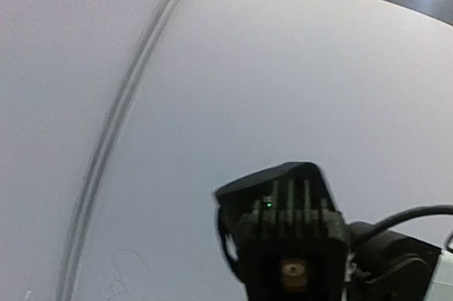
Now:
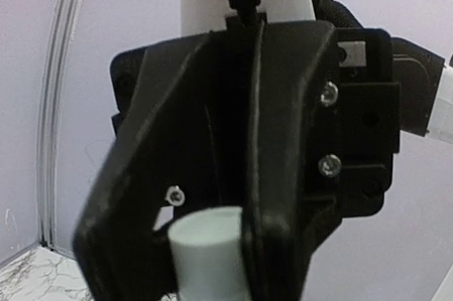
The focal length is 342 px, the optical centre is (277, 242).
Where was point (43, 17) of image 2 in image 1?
[95, 120]
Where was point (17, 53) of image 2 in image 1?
[66, 149]
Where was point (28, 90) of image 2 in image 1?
[69, 185]
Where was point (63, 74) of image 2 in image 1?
[102, 178]
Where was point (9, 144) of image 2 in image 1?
[43, 231]
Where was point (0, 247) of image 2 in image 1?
out of view
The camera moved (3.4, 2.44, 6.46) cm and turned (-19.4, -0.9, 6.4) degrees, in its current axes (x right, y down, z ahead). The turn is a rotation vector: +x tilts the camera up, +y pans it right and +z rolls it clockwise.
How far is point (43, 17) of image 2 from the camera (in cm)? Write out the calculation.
Match in image 1: (95, 120)
Lens distortion: too large to triangulate
Estimated depth ~ 44.8 cm
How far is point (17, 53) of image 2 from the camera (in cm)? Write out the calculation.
Match in image 1: (66, 149)
Lens distortion: too large to triangulate
Estimated depth ~ 43.0 cm
